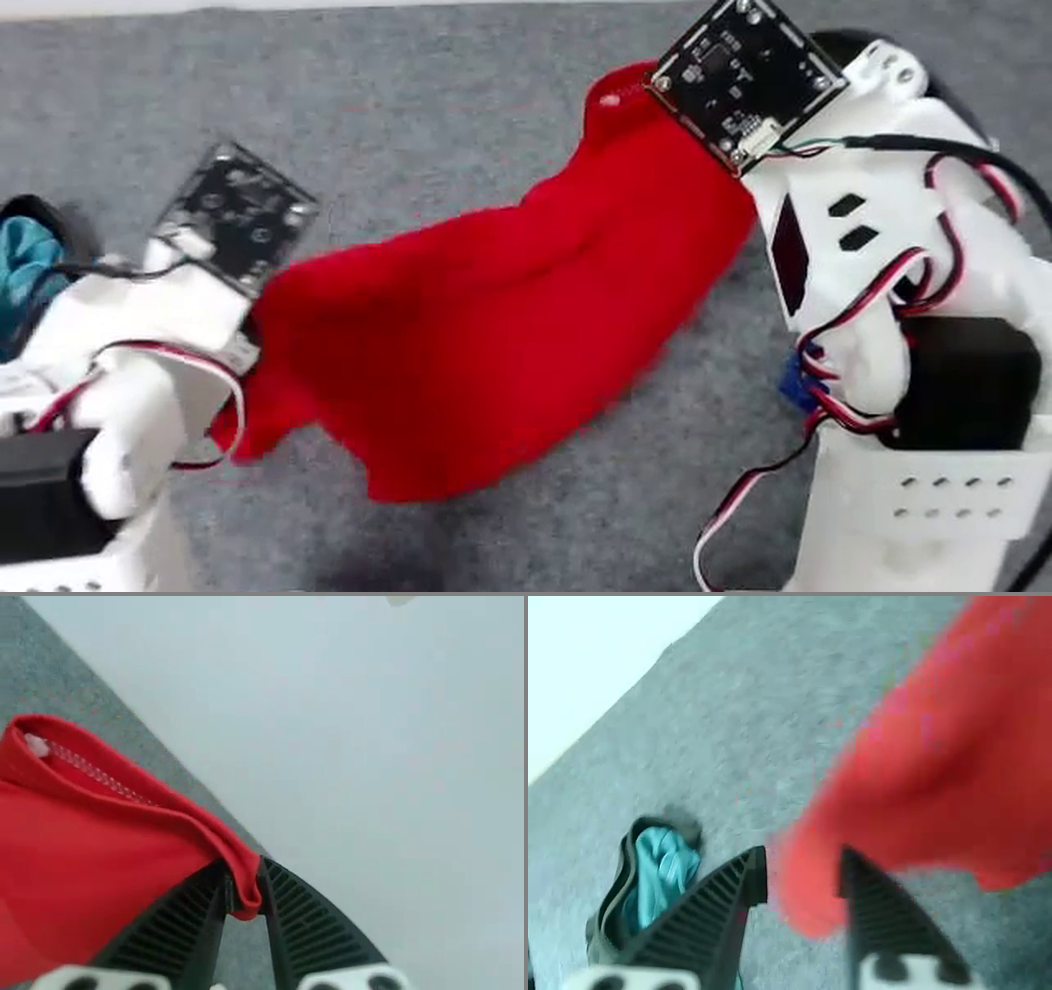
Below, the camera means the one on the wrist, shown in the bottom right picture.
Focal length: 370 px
The spot at pixel (694, 959) is less than 100 mm from camera, true? Return JSON.
Answer:
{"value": true}
At what distance from the camera does the spot at pixel (1036, 950) appear, in millimetres? Return JSON.
Answer:
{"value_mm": 243}
Which has the lower depth value, the spot at pixel (972, 892) or the spot at pixel (655, 942)? Return JSON.
Answer:
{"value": "spot at pixel (655, 942)"}
